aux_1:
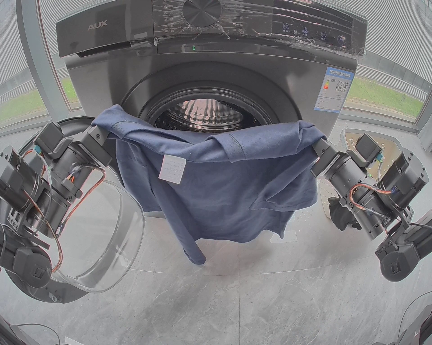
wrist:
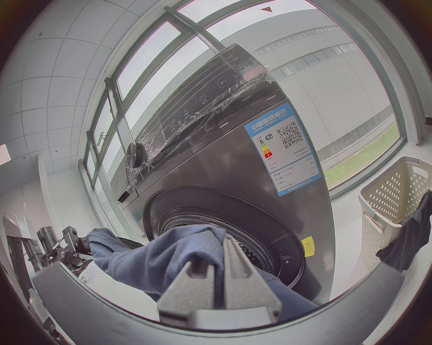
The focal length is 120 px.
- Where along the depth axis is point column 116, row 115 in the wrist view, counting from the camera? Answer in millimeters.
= 1238
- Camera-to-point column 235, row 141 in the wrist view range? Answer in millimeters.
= 154
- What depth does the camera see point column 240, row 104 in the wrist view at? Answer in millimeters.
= 138
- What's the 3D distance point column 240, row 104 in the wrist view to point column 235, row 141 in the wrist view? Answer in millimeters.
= 50
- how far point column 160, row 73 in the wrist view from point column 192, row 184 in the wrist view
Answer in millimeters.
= 1492
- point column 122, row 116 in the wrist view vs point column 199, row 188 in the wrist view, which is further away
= point column 122, row 116 in the wrist view
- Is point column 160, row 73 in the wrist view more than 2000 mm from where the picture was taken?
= No
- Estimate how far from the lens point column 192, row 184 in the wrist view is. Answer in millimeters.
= 200
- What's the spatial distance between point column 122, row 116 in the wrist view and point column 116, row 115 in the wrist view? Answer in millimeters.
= 89
